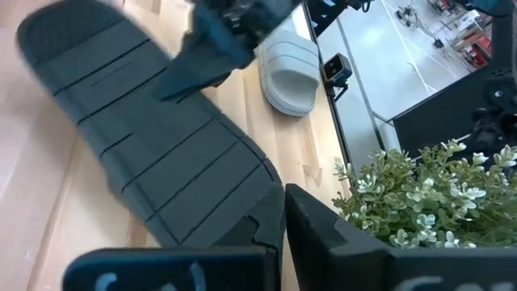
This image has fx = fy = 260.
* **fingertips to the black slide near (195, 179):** 4.3 in
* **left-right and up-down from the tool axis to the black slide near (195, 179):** 2.4 in left, then 1.4 in down
